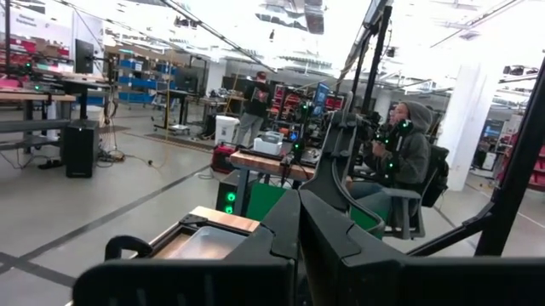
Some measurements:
depth diff point x=19, y=212 - point x=479, y=240 - 5.3 feet.
lens-to-point x=337, y=61 distance - 16.3 feet.
point x=154, y=189 depth - 10.2 feet.
nearer of point x=218, y=172 and point x=280, y=246 - Point x=280, y=246.
point x=15, y=177 camera depth - 9.2 feet.
